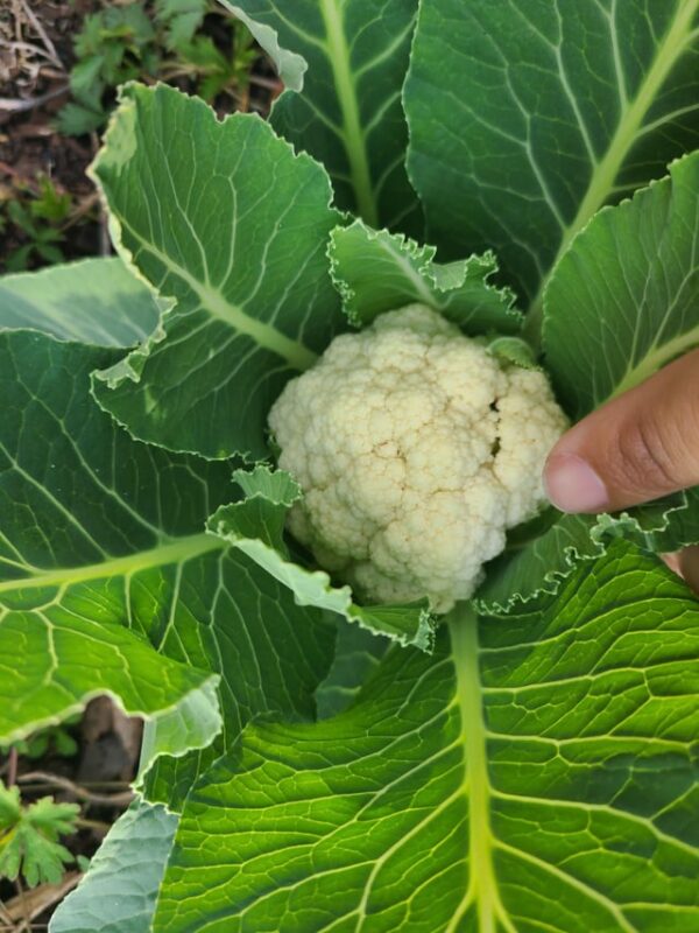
1. To pick up the cauliflower, how wide is it across in m? Round it.
about 0.06 m
2. Find the depth of the green leaf at (x=214, y=271). Give it in m. Round it.
about 0.27 m
